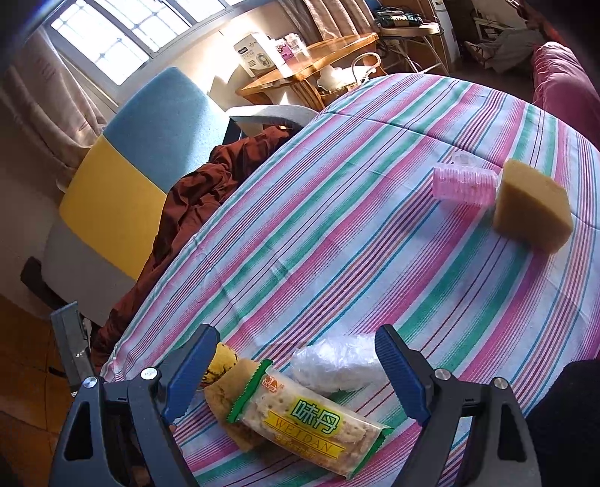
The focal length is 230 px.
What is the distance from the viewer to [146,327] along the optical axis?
1.114 feet

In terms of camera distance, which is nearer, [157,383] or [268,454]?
[157,383]

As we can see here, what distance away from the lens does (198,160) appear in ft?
2.470

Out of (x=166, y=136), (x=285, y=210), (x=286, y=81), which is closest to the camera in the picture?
(x=285, y=210)

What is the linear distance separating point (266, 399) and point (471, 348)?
6.03 inches

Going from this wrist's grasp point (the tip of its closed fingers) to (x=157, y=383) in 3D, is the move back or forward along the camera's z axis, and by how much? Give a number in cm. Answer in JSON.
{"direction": "back", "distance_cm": 6.6}

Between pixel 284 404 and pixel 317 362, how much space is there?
0.125 feet

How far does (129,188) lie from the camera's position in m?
0.663

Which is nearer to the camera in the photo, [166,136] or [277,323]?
[277,323]

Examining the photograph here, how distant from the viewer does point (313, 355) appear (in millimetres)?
150

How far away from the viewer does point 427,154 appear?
221mm

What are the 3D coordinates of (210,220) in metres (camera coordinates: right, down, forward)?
(-0.145, -0.070, 0.375)

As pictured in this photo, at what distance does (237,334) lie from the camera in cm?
24.0

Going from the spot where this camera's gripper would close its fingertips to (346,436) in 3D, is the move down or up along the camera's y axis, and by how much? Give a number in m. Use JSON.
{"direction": "down", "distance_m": 0.081}

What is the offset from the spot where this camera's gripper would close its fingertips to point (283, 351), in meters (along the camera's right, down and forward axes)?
(-0.012, 0.048, 0.074)

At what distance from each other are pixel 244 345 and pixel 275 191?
0.212 meters

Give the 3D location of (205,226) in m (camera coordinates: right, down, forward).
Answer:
(-0.157, -0.060, 0.379)

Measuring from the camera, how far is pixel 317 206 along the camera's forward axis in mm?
268

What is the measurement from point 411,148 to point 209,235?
32.3cm

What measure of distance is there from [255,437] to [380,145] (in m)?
0.352

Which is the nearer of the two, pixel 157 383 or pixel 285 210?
pixel 157 383

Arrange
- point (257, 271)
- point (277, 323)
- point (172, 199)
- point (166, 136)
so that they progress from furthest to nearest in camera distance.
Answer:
point (166, 136) > point (172, 199) > point (257, 271) > point (277, 323)

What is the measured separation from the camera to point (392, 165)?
9.33 inches

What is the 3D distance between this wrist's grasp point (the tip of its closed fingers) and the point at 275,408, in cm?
6.7

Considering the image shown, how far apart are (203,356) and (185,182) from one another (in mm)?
511

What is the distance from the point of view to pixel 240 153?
519mm

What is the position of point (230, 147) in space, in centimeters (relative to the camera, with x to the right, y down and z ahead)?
(-16.8, -29.7, 53.0)
